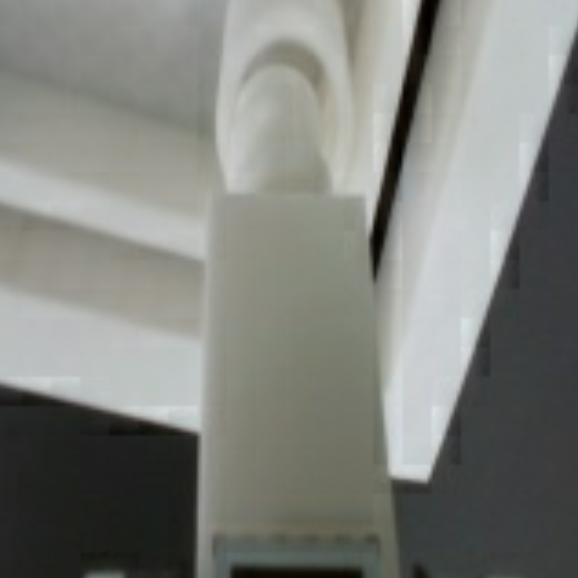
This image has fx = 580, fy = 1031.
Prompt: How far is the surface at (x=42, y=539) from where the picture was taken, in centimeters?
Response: 23.0 centimeters

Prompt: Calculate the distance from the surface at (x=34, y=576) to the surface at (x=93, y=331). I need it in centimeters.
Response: 11.4 centimeters

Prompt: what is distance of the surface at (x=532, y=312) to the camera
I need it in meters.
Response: 0.199 meters

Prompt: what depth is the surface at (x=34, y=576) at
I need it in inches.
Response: 9.4 inches

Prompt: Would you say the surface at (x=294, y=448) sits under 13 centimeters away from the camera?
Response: yes

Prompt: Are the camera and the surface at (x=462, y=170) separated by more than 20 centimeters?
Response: no

